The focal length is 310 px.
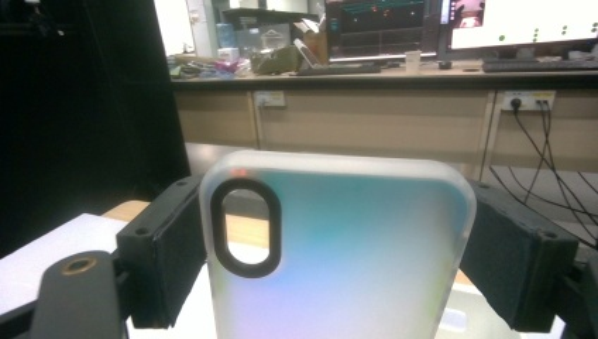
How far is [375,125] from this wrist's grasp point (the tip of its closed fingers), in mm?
1545

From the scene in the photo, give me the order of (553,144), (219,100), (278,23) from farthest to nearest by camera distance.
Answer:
1. (278,23)
2. (219,100)
3. (553,144)

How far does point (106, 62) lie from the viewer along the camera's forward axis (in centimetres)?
129.0

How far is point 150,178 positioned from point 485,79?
161.6 cm

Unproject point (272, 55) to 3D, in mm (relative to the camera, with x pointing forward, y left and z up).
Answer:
(1707, 145, 636)

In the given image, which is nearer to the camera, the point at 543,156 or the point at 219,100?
the point at 543,156

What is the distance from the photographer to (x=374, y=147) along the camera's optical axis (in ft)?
5.400

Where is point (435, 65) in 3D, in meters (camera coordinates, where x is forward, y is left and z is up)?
(1.560, -0.696, 0.533)

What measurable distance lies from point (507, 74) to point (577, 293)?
1488mm

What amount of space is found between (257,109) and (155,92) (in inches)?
21.50

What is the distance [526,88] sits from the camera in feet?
4.045

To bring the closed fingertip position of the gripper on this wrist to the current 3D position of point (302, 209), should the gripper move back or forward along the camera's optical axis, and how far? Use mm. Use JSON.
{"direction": "back", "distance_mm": 35}

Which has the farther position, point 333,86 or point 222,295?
point 333,86

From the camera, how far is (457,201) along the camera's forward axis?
0.247ft

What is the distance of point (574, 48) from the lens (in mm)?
1464

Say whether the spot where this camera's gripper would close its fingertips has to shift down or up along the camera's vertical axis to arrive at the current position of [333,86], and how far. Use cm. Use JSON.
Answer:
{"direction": "up", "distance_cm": 40.3}

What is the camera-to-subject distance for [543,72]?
1200 mm

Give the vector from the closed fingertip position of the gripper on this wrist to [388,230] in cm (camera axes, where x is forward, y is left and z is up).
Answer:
(-3.4, -1.4, -0.9)

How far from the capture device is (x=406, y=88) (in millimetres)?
1377

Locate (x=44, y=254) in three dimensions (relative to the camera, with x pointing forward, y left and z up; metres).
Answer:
(0.479, 0.401, -0.134)

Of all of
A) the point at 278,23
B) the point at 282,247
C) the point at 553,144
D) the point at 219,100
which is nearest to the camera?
the point at 282,247

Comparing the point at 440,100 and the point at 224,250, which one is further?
the point at 440,100

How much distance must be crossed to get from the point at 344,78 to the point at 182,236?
1.451 meters

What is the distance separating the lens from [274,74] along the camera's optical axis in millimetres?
1698

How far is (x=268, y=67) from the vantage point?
5.603 feet

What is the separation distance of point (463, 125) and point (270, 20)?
1417 millimetres
